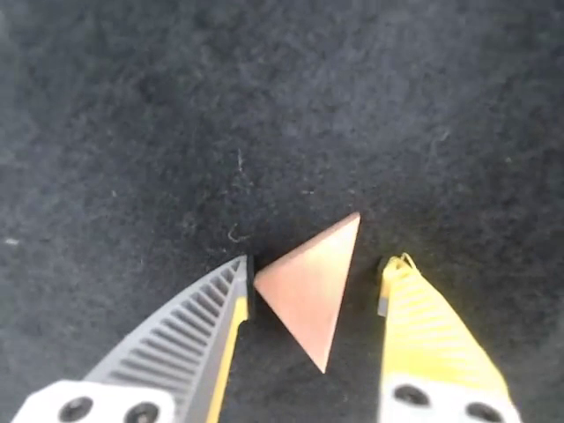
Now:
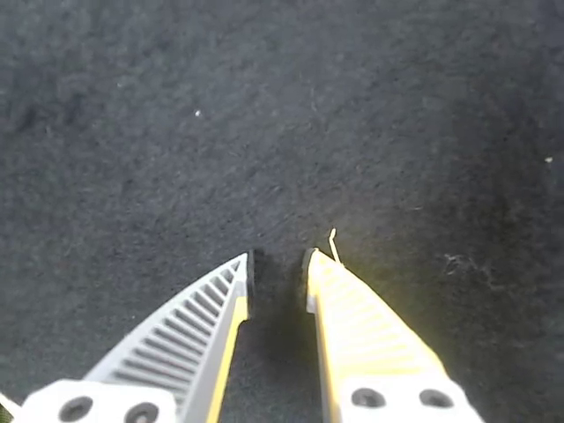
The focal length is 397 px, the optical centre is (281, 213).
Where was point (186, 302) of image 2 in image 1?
on the gripper
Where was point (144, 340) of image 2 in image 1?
on the gripper
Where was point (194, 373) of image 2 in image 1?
on the gripper
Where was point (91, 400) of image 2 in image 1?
on the gripper
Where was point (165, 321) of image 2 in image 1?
on the gripper
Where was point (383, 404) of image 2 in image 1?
on the gripper
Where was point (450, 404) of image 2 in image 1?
on the gripper
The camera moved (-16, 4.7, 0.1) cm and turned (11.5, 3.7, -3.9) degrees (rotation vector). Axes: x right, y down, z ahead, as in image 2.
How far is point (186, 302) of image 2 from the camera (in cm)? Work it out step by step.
Same point in image 1: it moves with the camera, so can't triangulate
Depth ~ 10.5 cm
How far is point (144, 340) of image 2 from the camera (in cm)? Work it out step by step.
Same point in image 1: it moves with the camera, so can't triangulate
Depth ~ 9.2 cm
